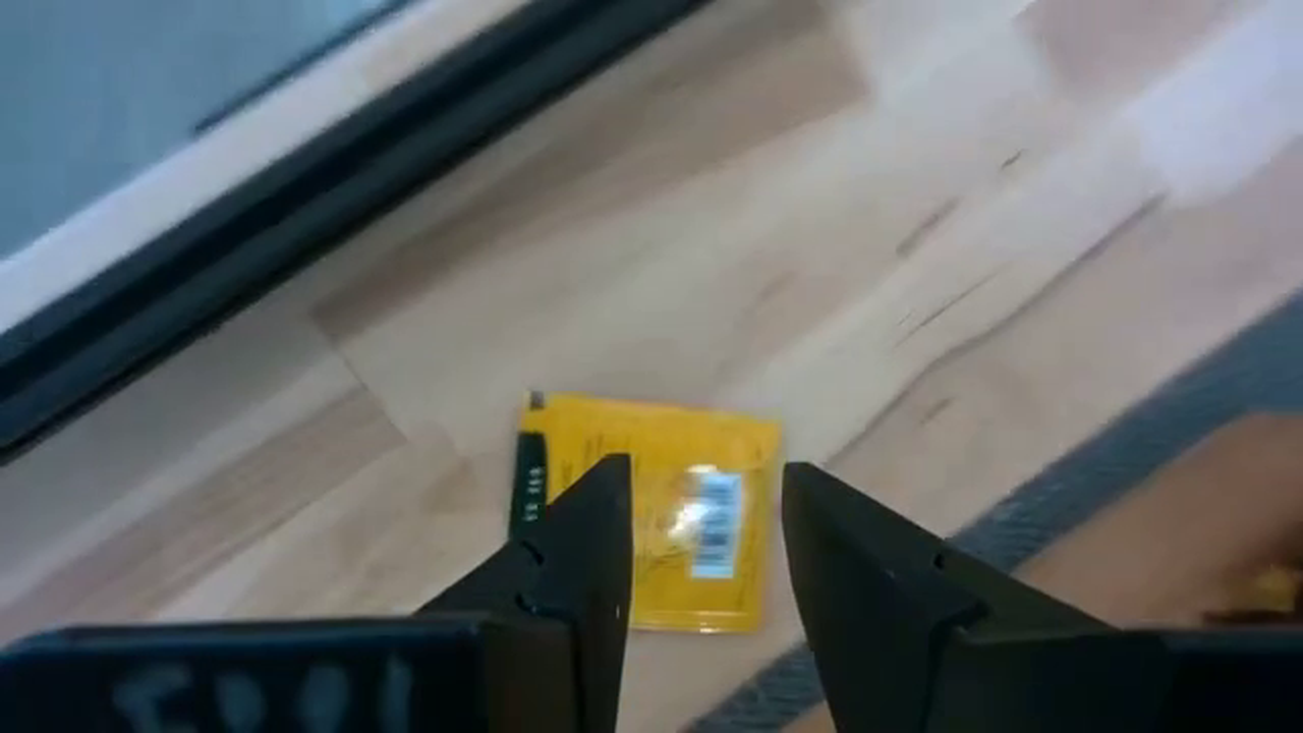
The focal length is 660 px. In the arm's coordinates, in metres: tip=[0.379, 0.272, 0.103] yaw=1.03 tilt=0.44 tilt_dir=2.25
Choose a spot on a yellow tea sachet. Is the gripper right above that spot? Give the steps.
Yellow tea sachet: pixel (703, 455)
Where the gripper would land: (651, 457)
Gap right in the image ~ 0.016 m
Gap up in the image ~ 0.001 m
Image right, in the arm's axes = (cos(yaw), sin(yaw)) = (cos(1.03), sin(1.03)) = (0.515, 0.857)
Image up, in the arm's axes = (-sin(yaw), cos(yaw)) = (-0.857, 0.515)
Move = gap right * image right + gap up * image up = 0.016 * (0.515, 0.857) + 0.001 * (-0.857, 0.515) = (0.007, 0.014) m
Goal = tip + move = (0.379, 0.272) + (0.007, 0.014) = (0.386, 0.286) m
Length of the move = sqrt(0.007**2 + 0.014**2) = 0.016 m
Lined up (within 0.02 m)? 0.016 < 0.02, so yes
